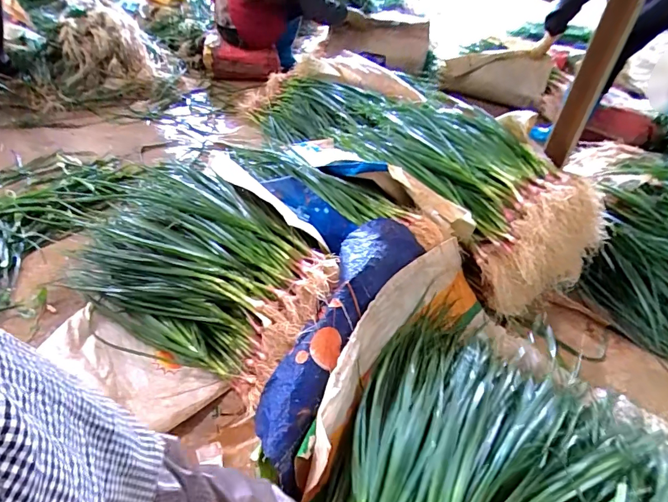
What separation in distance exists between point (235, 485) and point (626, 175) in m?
1.215

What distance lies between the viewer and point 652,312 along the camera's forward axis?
100.8 centimetres

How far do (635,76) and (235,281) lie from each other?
8.453 feet

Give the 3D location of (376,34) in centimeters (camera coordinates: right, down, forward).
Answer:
(17.2, -88.1, 169.6)

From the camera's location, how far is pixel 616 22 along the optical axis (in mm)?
862

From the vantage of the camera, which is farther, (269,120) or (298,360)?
(269,120)

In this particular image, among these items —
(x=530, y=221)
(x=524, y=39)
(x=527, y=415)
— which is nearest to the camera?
(x=527, y=415)

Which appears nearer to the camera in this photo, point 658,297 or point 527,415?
point 527,415

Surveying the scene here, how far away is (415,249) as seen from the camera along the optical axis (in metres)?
0.872

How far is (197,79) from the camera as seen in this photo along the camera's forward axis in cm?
192.7

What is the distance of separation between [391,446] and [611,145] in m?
1.137

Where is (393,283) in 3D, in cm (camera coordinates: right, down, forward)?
(11.5, 6.2, 81.5)

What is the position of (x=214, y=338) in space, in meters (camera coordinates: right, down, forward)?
(-0.247, 0.180, 0.863)

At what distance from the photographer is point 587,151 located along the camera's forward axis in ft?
4.207

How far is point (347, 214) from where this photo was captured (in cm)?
104.0

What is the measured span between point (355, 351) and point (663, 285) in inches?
32.54

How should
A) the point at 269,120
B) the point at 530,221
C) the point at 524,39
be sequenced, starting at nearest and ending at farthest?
the point at 530,221, the point at 269,120, the point at 524,39

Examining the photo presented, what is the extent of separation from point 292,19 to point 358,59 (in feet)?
1.057

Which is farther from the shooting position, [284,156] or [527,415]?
[284,156]

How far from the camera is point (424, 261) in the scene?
2.869ft

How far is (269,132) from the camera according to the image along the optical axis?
1.743m

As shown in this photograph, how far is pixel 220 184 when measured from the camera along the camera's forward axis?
3.237 ft

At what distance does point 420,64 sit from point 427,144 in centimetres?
103.7
